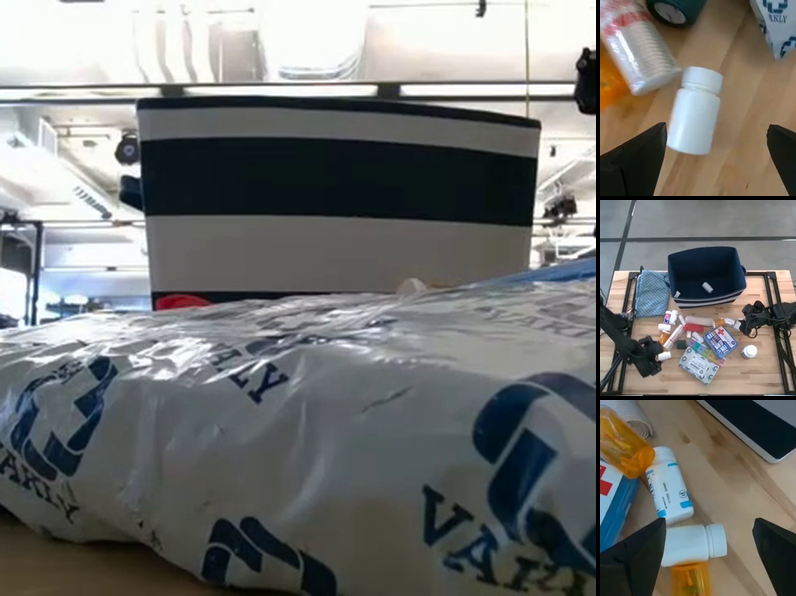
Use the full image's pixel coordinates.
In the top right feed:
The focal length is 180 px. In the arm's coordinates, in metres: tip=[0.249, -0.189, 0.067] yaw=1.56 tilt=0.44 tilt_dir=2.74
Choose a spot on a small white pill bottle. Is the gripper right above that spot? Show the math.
Small white pill bottle: pixel (695, 118)
Going straight down, the gripper lands at: (705, 125)
Gap right in the image ≈ -0.009 m
Gap up in the image ≈ 0.007 m
Image right, in the arm's axes = (cos(yaw), sin(yaw)) = (cos(1.56), sin(1.56)) = (0.011, 1.000)
Image up, in the arm's axes = (-sin(yaw), cos(yaw)) = (-1.000, 0.011)
Move = gap right × image right + gap up × image up = -0.009 × (0.011, 1.000) + 0.007 × (-1.000, 0.011) = (-0.007, -0.009) m
New position = tip + move = (0.249, -0.189) + (-0.007, -0.009) = (0.242, -0.198) m
Distance to move = √((-0.007)² + (-0.009)²) = 0.011 m
Lined up (within 0.02 m)? 0.011 < 0.02, so yes
